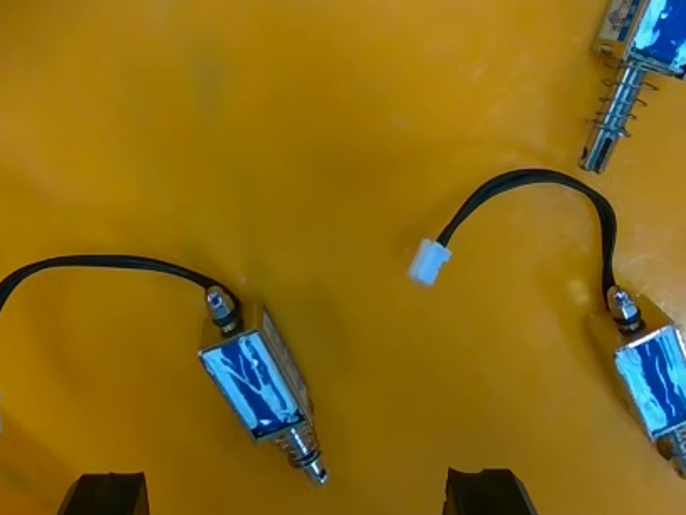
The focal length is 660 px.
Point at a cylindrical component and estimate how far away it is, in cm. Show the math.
Position in the image: (609, 124)
Edge pixels: (593, 171), (634, 64)
Size in the image = √((634 - 593)² + (171 - 64)²) = 115 px
True size ≈ 2.3 cm
Distance = focal length × true size / size in the image = 660 × 2.3 / 115 = 13.2 cm
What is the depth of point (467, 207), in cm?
13.7
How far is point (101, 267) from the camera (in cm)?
15.4
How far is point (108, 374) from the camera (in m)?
0.163
